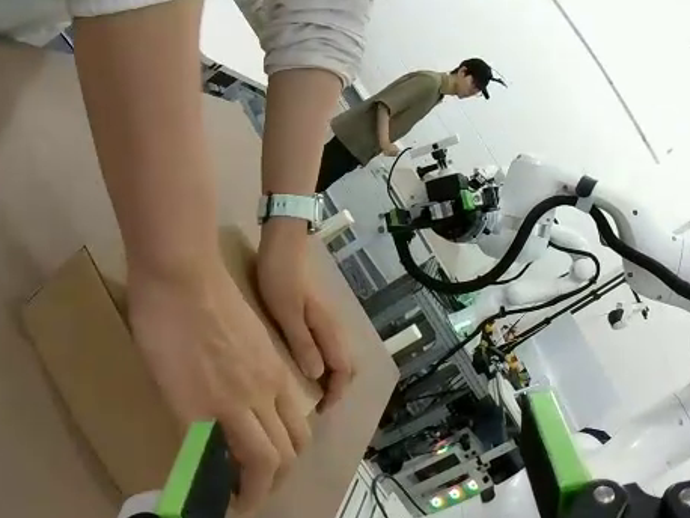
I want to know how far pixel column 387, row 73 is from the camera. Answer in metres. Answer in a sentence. Its depth is about 4.14 meters.
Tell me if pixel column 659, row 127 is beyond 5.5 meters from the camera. No.
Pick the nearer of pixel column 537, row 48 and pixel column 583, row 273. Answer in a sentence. Pixel column 583, row 273 is closer.
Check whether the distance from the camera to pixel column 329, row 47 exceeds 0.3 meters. Yes.
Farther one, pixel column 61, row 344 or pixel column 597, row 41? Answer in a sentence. Pixel column 597, row 41 sits farther back.
